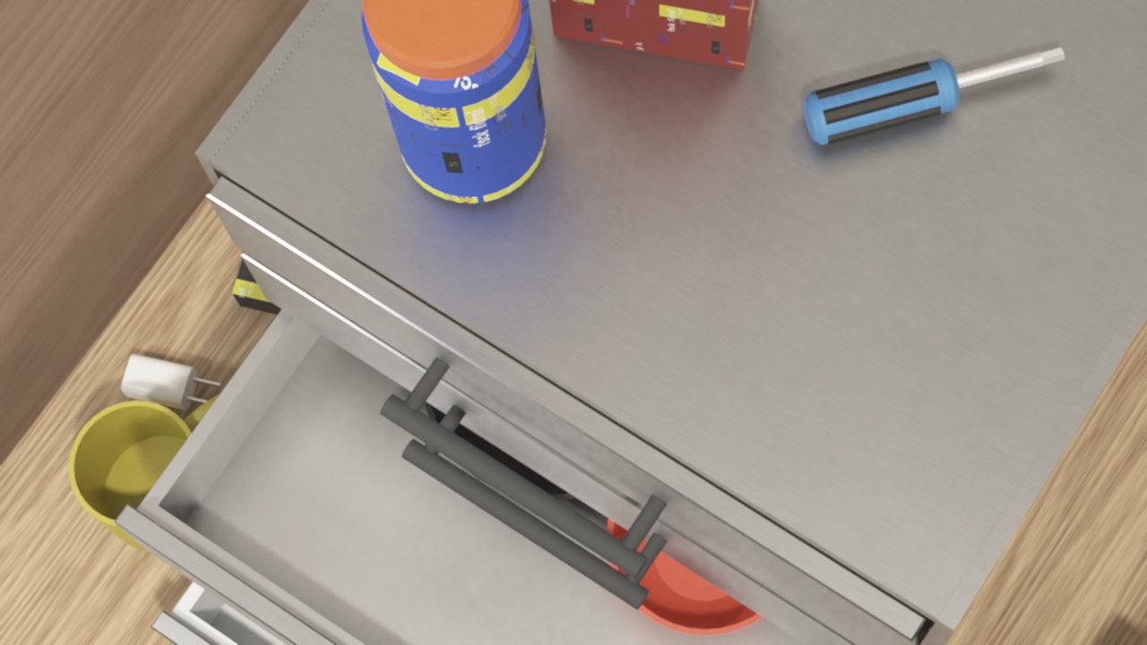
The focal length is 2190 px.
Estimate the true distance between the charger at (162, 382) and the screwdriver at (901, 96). The actual distance between the charger at (162, 382) and the screwdriver at (901, 96) is close to 59.6 centimetres.
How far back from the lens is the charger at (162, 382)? The camera sees the charger at (162, 382) at a depth of 137.0 centimetres.
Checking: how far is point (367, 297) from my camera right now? Along the camera's viewing axis, point (367, 297) is 96.9 centimetres out.
